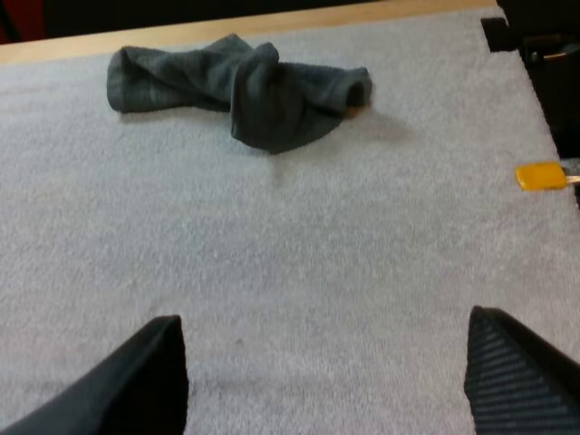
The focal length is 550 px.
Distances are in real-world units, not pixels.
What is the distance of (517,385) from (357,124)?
46.9 cm

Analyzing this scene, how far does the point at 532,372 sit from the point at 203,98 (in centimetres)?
54.7

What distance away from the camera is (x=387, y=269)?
0.414m

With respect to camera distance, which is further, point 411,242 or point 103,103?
point 103,103

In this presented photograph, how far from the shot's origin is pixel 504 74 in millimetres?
565

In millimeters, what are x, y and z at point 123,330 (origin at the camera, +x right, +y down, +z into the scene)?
(-129, 78, 415)

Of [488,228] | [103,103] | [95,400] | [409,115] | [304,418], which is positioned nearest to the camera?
[95,400]

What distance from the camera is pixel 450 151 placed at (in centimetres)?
49.5

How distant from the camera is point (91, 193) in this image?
0.537 metres

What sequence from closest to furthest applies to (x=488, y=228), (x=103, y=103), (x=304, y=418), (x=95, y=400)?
(x=95, y=400) < (x=304, y=418) < (x=488, y=228) < (x=103, y=103)

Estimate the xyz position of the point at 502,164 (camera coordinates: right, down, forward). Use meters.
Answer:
(0.176, -0.053, 0.474)

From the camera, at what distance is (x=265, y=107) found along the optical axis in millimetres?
526

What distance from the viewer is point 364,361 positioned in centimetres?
36.4

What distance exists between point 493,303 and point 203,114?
0.367 meters

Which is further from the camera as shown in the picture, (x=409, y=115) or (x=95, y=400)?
(x=409, y=115)

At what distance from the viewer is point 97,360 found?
15.75 inches

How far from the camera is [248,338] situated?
1.282ft

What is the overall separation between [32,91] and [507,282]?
2.004ft

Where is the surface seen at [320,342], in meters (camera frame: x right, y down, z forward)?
(0.016, 0.080, 0.379)

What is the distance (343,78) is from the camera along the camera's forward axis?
0.545m

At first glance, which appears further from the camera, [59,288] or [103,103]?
[103,103]

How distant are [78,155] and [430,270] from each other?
391 mm

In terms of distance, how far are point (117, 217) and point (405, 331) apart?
0.283m
